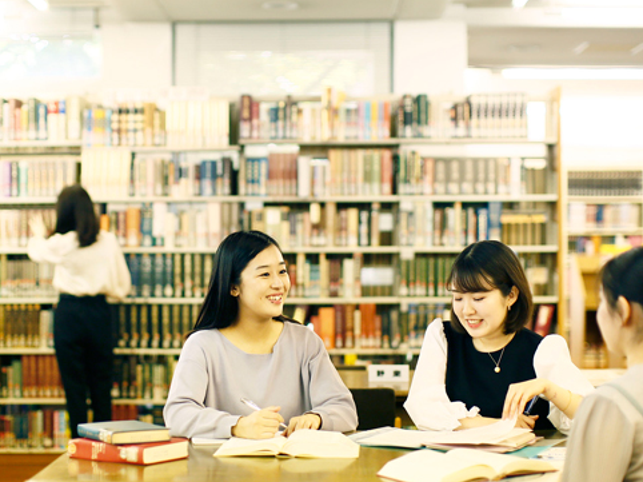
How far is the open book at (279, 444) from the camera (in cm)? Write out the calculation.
Opposite edges: (222, 443), (359, 445)
Actual size ≈ 32.4 cm
Size in the image = √((359 - 222)² + (445 - 443)²) = 137 px
Focal length ≈ 730 px
Depth = focal length · actual size / size in the image = 730 · 32.4 / 137 = 172.6 cm
